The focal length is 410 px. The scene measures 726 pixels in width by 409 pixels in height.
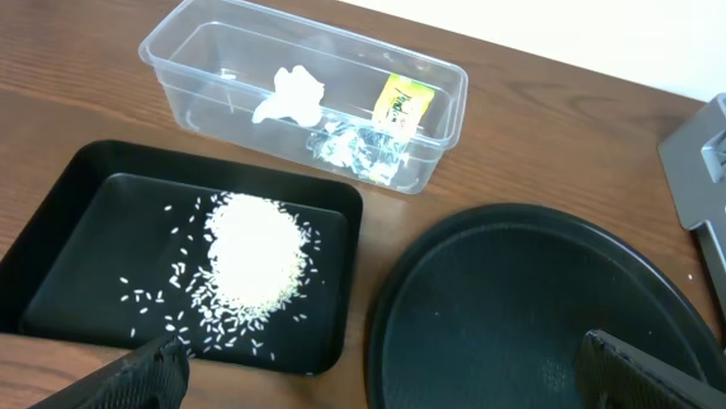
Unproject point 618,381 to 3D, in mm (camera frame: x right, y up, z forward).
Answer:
(49, -34, 76)

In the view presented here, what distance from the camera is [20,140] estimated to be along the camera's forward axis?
44.1 cm

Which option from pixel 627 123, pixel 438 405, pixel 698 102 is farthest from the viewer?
pixel 698 102

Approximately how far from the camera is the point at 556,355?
1.263ft

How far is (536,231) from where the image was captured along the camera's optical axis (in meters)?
0.464

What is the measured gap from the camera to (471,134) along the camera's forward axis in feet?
1.774

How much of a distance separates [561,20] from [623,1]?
0.084m

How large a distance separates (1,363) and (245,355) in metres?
0.179

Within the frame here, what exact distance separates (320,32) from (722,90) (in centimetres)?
65.8

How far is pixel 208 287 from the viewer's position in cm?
37.6

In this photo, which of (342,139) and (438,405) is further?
(342,139)

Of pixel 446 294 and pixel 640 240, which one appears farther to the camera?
pixel 640 240

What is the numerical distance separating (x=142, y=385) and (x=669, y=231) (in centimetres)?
59.7

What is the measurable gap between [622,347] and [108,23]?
2.214 feet

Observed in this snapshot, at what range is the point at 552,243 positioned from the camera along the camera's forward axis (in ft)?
1.503

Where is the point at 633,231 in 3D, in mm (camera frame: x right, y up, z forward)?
(334, -34, 489)

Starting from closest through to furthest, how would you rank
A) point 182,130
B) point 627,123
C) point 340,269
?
point 340,269 → point 182,130 → point 627,123

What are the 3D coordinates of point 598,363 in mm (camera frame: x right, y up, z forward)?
(49, -33, 83)

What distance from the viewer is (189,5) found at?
44.8cm

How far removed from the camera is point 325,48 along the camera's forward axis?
0.484 m

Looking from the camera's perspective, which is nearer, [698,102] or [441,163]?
[441,163]

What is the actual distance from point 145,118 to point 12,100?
0.140m

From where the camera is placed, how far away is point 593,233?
462mm
